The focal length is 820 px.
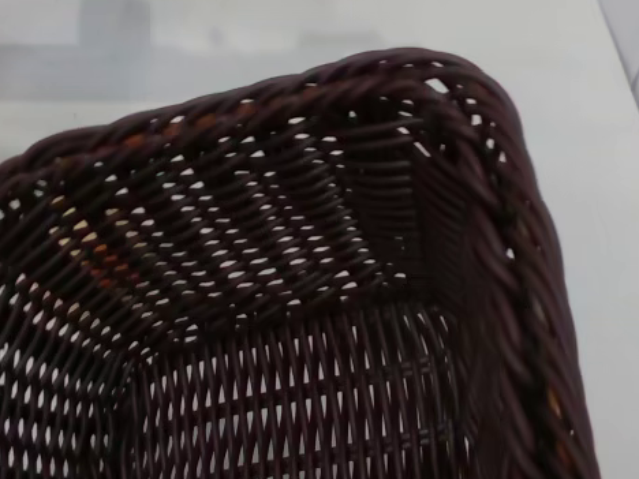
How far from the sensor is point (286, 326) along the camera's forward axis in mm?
415

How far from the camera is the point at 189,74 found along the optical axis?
0.56 m

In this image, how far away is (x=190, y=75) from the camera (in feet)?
1.83

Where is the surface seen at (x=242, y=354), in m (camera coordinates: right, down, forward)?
(-0.038, 0.057, 0.409)

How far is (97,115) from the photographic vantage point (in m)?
0.53

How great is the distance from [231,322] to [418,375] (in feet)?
0.32

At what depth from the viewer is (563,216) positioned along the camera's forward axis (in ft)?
1.66

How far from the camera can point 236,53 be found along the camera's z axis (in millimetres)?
574

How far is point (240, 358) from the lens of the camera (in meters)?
0.41

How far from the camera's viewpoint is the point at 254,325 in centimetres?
41.6

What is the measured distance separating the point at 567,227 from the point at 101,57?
1.060ft

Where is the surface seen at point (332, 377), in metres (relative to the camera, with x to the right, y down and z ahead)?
(0.006, 0.067, 0.397)

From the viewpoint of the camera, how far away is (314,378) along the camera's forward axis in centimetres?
39.7

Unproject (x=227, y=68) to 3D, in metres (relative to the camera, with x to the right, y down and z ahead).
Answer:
(-0.062, -0.115, 0.564)
